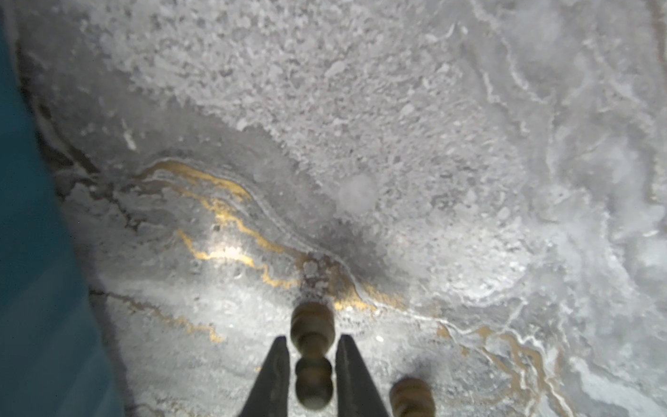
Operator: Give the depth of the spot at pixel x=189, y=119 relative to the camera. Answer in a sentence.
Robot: The scene depth at the spot at pixel x=189, y=119 is 8.3 centimetres.
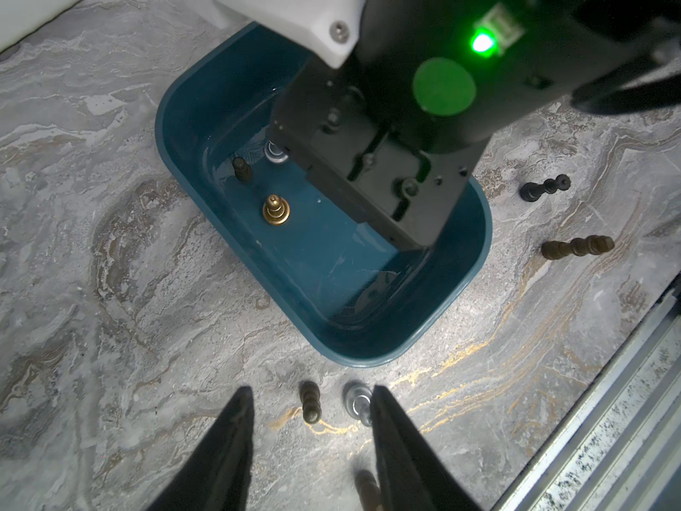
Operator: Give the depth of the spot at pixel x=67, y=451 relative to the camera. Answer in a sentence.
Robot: The scene depth at the spot at pixel x=67, y=451 is 21.1 centimetres.
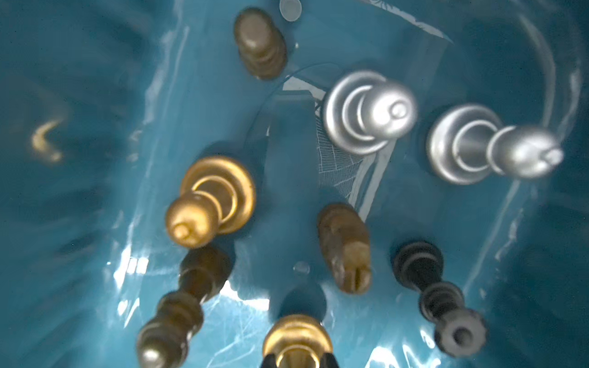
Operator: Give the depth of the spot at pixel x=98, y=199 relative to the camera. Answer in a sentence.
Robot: The scene depth at the spot at pixel x=98, y=199 is 9.8 centimetres.
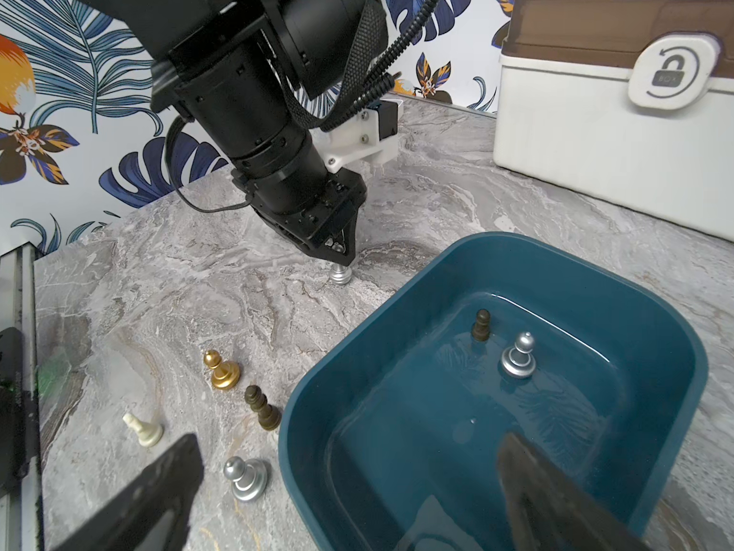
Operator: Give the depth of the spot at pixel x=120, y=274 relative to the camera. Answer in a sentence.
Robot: The scene depth at the spot at pixel x=120, y=274 is 40.7 centimetres.
